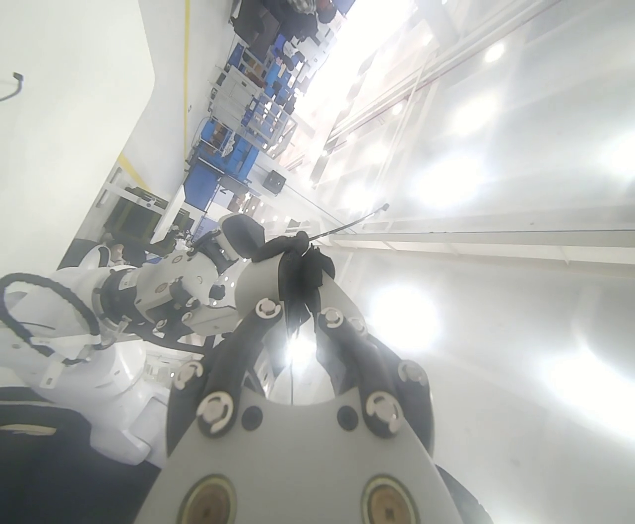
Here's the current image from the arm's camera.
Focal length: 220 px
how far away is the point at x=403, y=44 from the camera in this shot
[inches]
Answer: 215.7 in
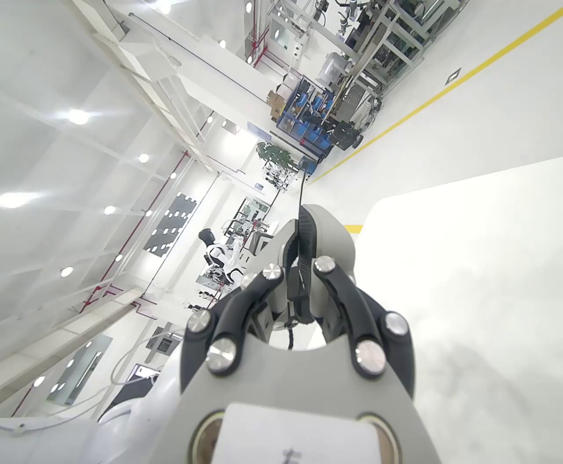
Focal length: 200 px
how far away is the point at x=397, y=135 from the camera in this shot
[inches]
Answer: 91.8 in
